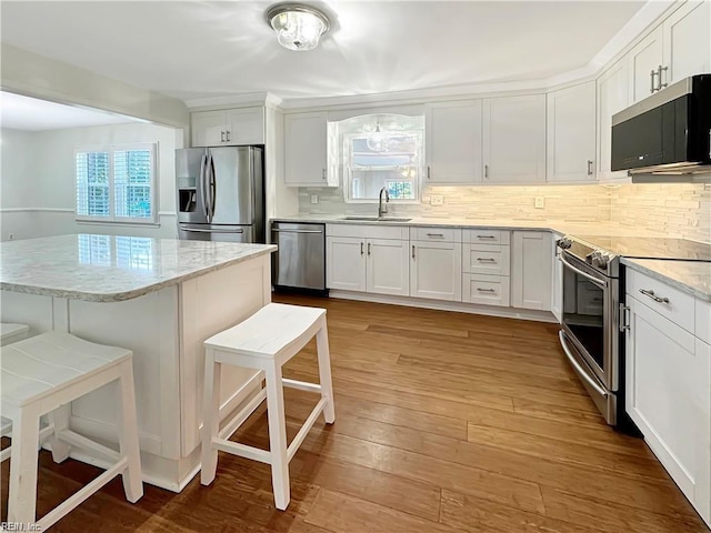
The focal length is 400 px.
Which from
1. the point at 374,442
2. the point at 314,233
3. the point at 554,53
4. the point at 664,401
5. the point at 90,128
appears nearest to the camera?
the point at 664,401

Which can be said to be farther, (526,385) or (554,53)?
(554,53)

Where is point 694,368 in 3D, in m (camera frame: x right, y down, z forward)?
(1.13, 0.34, 1.32)

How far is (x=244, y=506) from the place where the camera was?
145 cm

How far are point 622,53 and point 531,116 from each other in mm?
992

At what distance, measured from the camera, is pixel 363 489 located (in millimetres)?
1542

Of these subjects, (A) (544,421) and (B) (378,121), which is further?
(B) (378,121)

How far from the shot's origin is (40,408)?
3.75 ft

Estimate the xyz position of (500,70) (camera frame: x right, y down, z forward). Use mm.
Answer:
(1273, -1722, 3473)

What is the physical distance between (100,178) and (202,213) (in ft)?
10.0

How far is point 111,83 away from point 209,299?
131 inches

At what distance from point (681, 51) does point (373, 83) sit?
8.00ft

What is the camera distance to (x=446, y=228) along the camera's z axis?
154 inches

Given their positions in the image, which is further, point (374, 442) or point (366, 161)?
point (366, 161)

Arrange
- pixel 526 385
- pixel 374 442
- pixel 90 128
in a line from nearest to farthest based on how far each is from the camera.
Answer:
pixel 374 442
pixel 526 385
pixel 90 128

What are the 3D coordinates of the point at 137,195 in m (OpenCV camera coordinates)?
(-3.34, -1.08, 6.06)

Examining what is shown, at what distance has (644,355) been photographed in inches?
66.9

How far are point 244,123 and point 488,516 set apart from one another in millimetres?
4351

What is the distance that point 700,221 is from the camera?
7.82ft

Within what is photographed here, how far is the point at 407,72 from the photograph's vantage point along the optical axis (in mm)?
3541

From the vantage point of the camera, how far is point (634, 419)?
1.80 metres

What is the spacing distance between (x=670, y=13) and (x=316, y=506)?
3105 mm

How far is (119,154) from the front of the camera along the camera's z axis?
613cm
